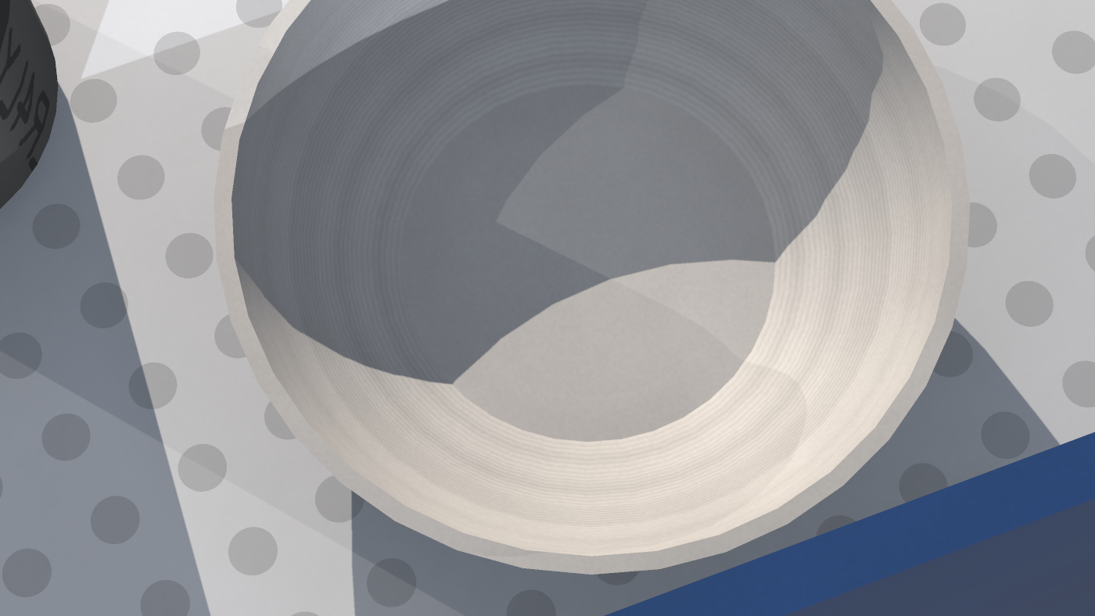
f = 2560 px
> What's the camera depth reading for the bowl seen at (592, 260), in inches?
Along the camera's viewing axis, the bowl seen at (592, 260) is 18.1 inches out.
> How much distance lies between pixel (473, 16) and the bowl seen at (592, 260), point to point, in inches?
Straight-line distance, pixel (473, 16) to the bowl seen at (592, 260): 1.9 inches.
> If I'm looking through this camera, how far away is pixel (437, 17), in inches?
Measured from the camera, pixel (437, 17) is 18.1 inches away.
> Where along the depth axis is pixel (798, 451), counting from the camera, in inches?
Looking through the camera, pixel (798, 451) is about 17.0 inches away.
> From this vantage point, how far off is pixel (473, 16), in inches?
Looking through the camera, pixel (473, 16) is about 18.2 inches away.
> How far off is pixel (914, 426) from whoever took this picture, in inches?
Looking through the camera, pixel (914, 426) is about 18.0 inches away.
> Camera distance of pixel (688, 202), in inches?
The depth of pixel (688, 202) is 18.3 inches.
